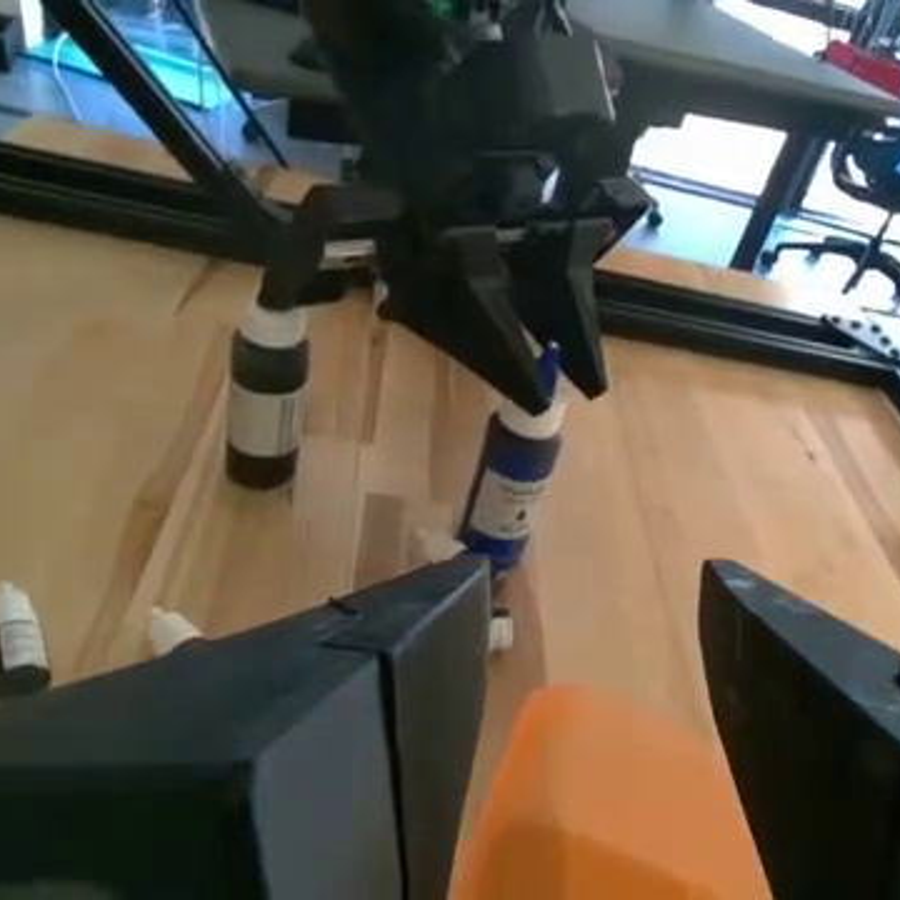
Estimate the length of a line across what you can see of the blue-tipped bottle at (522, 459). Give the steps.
Physical size ≈ 3.2 cm
Endpoints: (483, 449), (553, 467)
Size in pixels = sqrt((553 - 483)^2 + (467 - 449)^2) = 72 px
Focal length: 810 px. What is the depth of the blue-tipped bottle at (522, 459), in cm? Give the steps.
Distance from the camera = focal length * physical size / size in pixels = 810 * 3.2 / 72 = 36.0 cm
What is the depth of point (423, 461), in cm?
43.9
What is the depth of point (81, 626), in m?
0.31
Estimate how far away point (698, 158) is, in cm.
329.3
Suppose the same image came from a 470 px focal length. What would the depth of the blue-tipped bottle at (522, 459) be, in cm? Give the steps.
Distance from the camera = focal length * physical size / size in pixels = 470 * 3.2 / 72 = 20.9 cm
